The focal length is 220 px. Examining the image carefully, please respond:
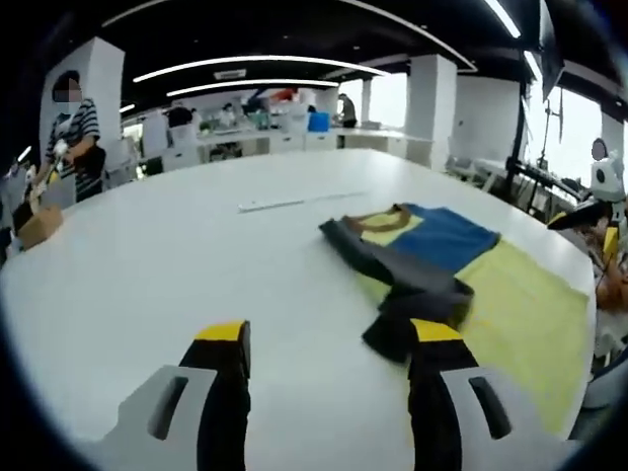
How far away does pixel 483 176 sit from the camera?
1.73 meters

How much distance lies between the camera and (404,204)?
38.9 cm

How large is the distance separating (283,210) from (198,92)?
20.616 feet

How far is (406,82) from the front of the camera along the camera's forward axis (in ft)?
11.95

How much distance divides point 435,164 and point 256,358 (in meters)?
4.18

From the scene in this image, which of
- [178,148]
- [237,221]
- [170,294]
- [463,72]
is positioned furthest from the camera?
[463,72]

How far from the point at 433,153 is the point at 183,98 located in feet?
20.47

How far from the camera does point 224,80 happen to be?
14.101ft

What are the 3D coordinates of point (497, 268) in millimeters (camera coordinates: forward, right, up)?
(229, 270, -51)

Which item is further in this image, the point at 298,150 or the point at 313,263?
the point at 298,150

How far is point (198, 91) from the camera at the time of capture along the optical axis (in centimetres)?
424.0

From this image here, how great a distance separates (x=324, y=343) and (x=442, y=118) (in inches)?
170.83

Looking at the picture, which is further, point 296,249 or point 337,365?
point 296,249

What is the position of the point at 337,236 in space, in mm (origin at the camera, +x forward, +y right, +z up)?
(267, 30, -1)

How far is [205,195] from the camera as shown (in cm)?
47.8

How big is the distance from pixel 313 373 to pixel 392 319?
7.7 centimetres

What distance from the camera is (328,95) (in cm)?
527.4

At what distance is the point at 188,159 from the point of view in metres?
1.83

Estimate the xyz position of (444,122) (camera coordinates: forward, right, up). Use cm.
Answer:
(307.4, 240.6, 213.6)

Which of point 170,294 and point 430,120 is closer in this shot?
point 170,294

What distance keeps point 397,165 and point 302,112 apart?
72.59 inches

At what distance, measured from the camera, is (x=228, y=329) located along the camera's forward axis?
3.75 inches

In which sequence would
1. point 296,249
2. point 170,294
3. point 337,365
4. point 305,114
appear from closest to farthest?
point 337,365, point 170,294, point 296,249, point 305,114
